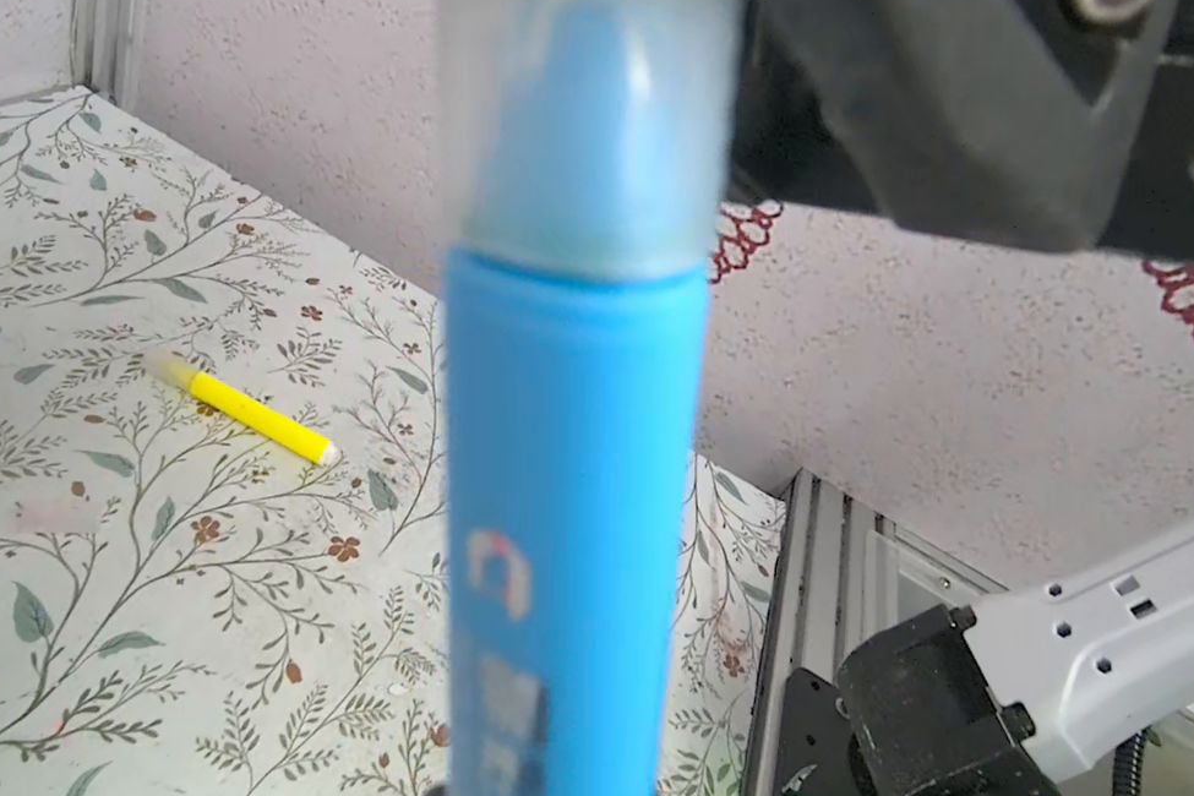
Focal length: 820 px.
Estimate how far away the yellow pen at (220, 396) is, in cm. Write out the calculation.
Physical span ≈ 13.8 cm
Endpoints: (147, 356), (337, 459)
Span in the image = sqrt((337 - 147)^2 + (459 - 356)^2) = 216 px
Depth = focal length * physical span / span in the image = 820 * 13.8 / 216 = 52.4 cm
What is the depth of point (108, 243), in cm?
59.9
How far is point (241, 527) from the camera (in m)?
0.464
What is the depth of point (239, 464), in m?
0.496
